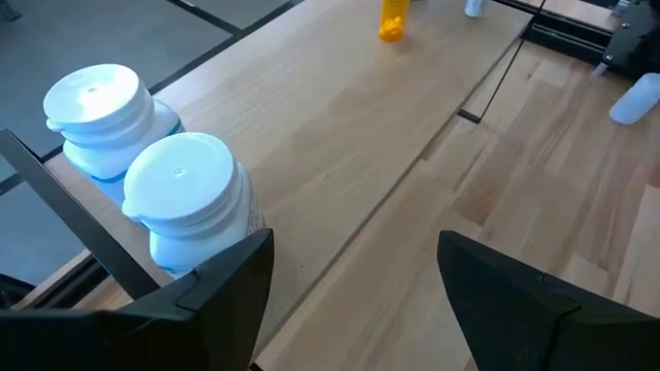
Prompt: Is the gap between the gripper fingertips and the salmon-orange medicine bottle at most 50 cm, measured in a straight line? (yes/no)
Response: yes

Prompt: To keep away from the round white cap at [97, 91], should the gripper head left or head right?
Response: right

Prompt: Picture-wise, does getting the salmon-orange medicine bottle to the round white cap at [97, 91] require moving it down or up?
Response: down

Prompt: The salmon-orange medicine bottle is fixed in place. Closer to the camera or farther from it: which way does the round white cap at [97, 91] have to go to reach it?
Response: farther

